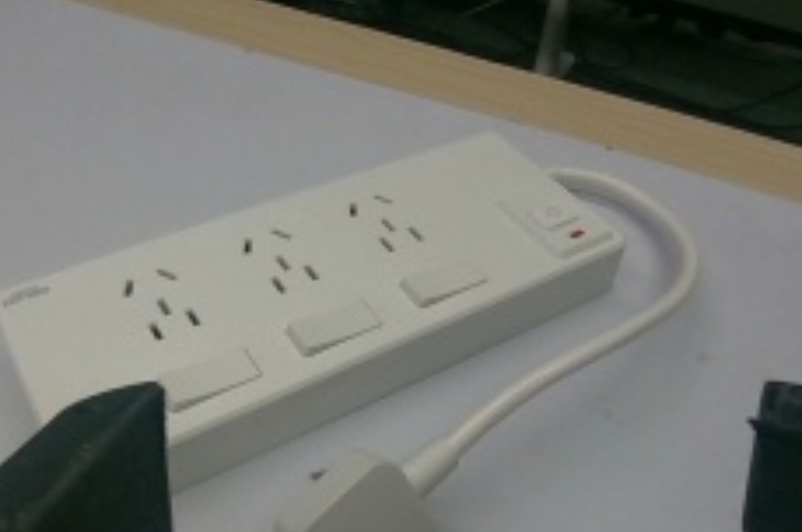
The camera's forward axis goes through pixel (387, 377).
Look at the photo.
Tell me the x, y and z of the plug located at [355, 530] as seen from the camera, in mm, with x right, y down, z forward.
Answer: (-8, 39, 196)
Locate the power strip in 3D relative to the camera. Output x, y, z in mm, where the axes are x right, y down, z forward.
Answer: (-28, -25, 256)
